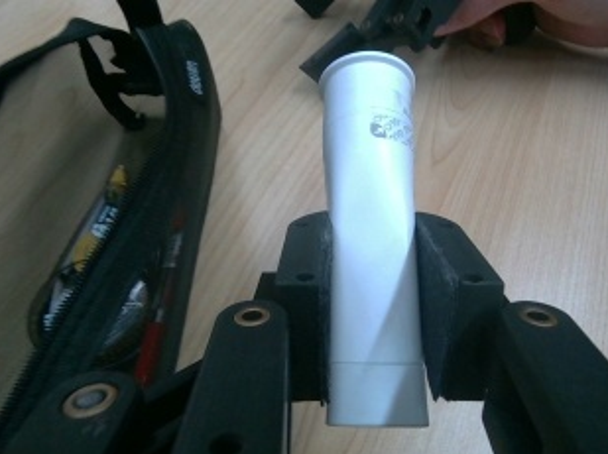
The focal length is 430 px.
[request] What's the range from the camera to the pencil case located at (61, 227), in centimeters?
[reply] 20.7 centimeters
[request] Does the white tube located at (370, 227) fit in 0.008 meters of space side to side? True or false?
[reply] False
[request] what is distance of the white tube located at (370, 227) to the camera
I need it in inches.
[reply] 3.8 inches
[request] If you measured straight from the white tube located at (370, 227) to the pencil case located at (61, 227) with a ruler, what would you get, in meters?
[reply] 0.178 meters
